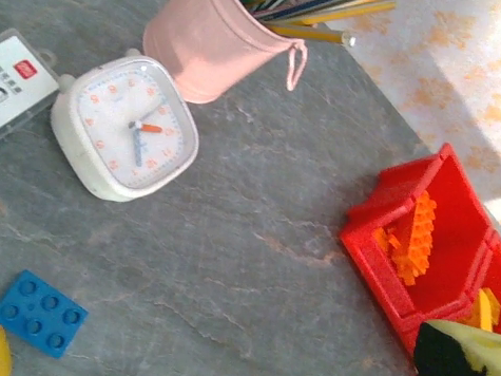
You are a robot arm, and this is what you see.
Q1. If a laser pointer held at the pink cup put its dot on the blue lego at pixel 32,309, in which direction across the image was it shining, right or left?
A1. left

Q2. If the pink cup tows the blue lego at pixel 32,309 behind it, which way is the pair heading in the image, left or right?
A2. right

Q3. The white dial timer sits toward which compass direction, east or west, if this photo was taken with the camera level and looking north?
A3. west

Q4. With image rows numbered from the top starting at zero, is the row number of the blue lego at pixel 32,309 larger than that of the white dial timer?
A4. yes

